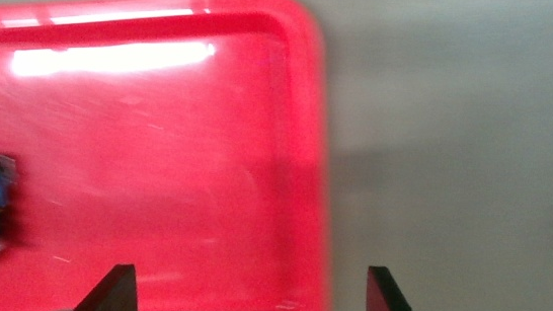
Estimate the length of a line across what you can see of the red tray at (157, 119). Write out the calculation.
True span ≈ 22.7 cm
Opposite edges: (18, 183), (323, 174)
Apparent span = sqrt((323 - 18)^2 + (183 - 174)^2) = 305 px
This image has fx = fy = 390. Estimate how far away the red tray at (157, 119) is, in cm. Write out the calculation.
Distance = focal length * true span / apparent span = 390 * 22.7 / 305 = 29.0 cm
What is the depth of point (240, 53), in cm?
26.9
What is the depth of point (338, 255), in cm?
30.8
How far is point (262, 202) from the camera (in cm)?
29.4
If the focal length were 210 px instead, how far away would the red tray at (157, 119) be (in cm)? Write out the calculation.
Distance = focal length * true span / apparent span = 210 * 22.7 / 305 = 15.6 cm
